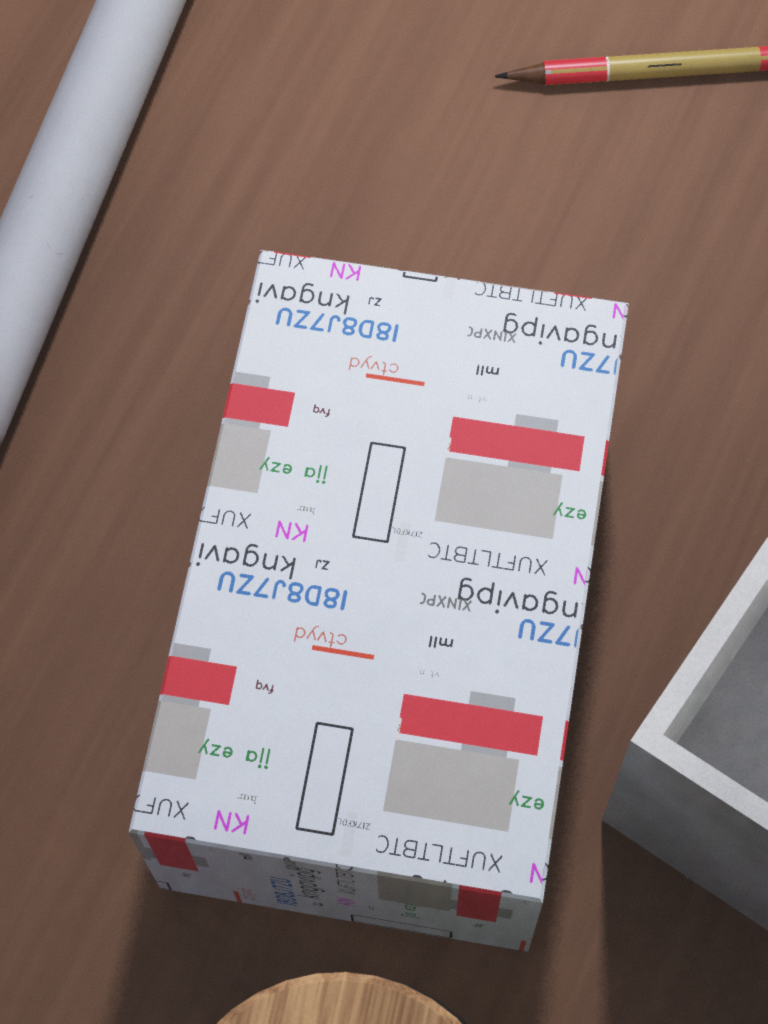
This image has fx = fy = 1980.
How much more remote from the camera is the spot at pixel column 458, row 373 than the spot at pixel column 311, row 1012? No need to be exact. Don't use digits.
eleven centimetres

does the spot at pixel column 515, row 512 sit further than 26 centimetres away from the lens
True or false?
true

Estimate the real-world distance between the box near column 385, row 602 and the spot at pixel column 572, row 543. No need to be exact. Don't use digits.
five centimetres

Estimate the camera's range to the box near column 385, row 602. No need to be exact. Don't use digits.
forty-eight centimetres

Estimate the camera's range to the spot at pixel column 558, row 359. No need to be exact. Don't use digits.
fifty centimetres

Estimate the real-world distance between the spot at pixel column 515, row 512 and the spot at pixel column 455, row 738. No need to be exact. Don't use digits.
six centimetres

